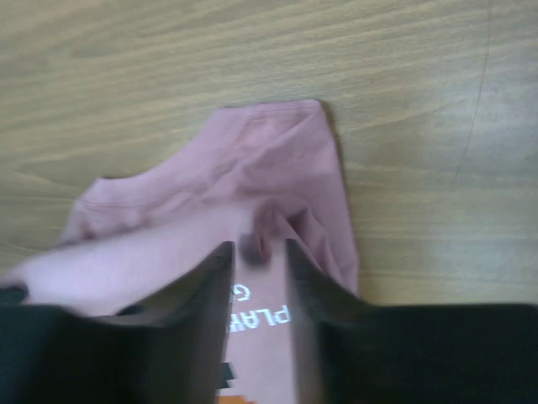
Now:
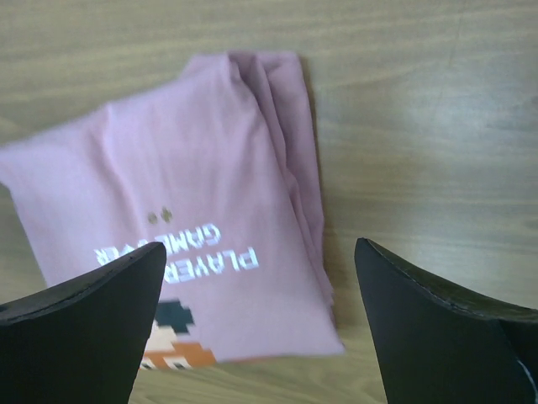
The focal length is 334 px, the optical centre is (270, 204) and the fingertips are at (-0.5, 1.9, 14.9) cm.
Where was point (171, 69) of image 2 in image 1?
[193, 123]
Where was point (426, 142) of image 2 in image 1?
[460, 179]
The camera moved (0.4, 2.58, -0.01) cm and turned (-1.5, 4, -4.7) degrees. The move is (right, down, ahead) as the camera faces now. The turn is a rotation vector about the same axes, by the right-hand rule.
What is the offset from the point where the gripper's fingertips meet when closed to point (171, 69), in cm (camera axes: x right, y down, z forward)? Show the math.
Match in image 1: (193, 123)
Lens distortion: small
Without the rotation = (193, 123) rotated by (1.5, -4, 4.7) degrees = (175, 105)
Disparity in y = 105 − 69 = 36 px
Pixels from centre = 105 − 204 = -99 px
Depth = (focal length × move down − pixels from centre × move ahead) ÷ disparity = (334 × 2.58 − (-99) × (-0.01)) ÷ 36 = (861.72 − 0.99) ÷ 36 = 860.73 ÷ 36 = 23.9 cm
Right of the camera ≈ -7.2 cm
Down from the camera ≈ -9.8 cm
Offset = (right, down, depth) − fingertips = (-7.2, -9.8, 23.9) − (-0.5, 1.9, 14.9) = (-6.7, -11.7, 9.0) cm
Between the fingers? no
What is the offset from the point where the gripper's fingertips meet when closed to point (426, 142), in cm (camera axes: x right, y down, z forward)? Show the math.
Match in image 1: (460, 179)
Lens distortion: small
Without the rotation = (460, 179) rotated by (1.5, -4, 4.7) degrees = (432, 185)
Disparity in y = 185 − 142 = 43 px
Pixels from centre = 185 − 204 = -19 px
Depth = (focal length × move down − pixels from centre × move ahead) ÷ disparity = (334 × 2.58 − (-19) × (-0.01)) ÷ 43 = (861.72 − 0.19) ÷ 43 = 861.53 ÷ 43 = 20.0 cm
Right of the camera = (x − centre x) × depth ÷ focal length = (426 − 270) × 20.0 ÷ 334 = 9.3 cm
Down from the camera = (y − centre y) × depth ÷ focal length = (142 − 204) × 20.0 ÷ 334 = -3.7 cm
Offset = (right, down, depth) − fingertips = (9.3, -3.7, 20.0) − (-0.5, 1.9, 14.9) = (9.8, -5.6, 5.1) cm
Between the fingers? no
